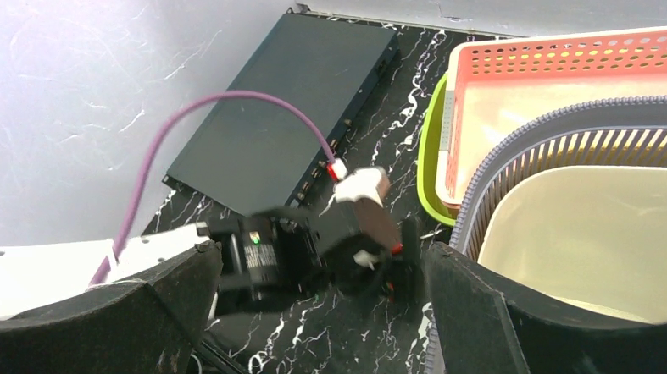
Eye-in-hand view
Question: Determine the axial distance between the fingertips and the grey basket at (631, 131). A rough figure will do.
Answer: 8 cm in the pointing direction.

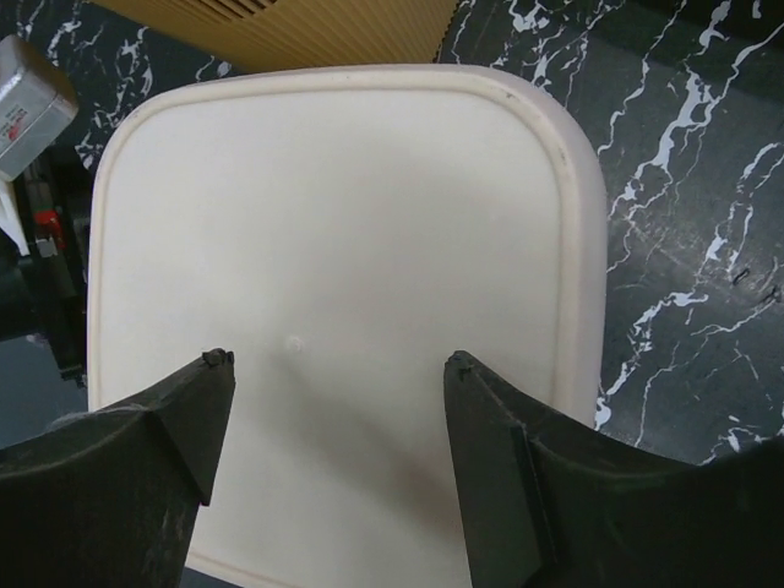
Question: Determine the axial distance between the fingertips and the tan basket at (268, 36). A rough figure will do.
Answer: 19 cm in the pointing direction.

